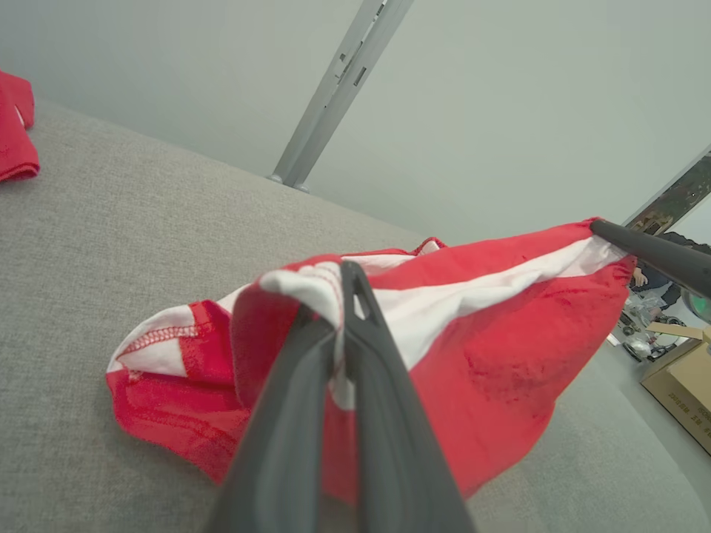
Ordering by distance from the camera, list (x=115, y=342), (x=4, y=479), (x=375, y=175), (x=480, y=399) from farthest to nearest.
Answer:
(x=375, y=175) → (x=480, y=399) → (x=115, y=342) → (x=4, y=479)

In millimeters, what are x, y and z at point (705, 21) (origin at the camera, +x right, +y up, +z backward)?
(761, 531, -783)

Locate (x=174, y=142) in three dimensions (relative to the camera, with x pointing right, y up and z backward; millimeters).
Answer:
(-324, 223, -615)

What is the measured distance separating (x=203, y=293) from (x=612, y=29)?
3.092ft

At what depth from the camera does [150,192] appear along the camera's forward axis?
0.27m

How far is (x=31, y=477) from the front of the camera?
0.405 feet

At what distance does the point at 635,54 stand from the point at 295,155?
0.76 meters

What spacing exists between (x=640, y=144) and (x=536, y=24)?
51.5 cm

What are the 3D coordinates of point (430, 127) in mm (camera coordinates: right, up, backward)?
(158, 294, -770)

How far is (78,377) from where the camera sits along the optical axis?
6.06 inches

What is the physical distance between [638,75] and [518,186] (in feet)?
1.11

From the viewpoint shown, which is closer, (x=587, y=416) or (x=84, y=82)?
(x=587, y=416)

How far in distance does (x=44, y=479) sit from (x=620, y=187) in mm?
1320

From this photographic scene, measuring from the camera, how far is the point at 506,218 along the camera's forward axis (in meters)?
1.02

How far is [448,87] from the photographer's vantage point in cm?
72.1

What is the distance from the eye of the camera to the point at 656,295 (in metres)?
3.07

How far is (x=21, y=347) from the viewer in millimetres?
148

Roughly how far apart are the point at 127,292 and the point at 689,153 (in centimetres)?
141.7

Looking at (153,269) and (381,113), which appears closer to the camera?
(153,269)

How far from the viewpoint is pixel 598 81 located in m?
0.81

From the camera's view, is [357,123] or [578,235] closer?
[578,235]

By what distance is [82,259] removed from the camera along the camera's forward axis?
0.637ft

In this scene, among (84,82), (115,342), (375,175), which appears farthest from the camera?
(375,175)
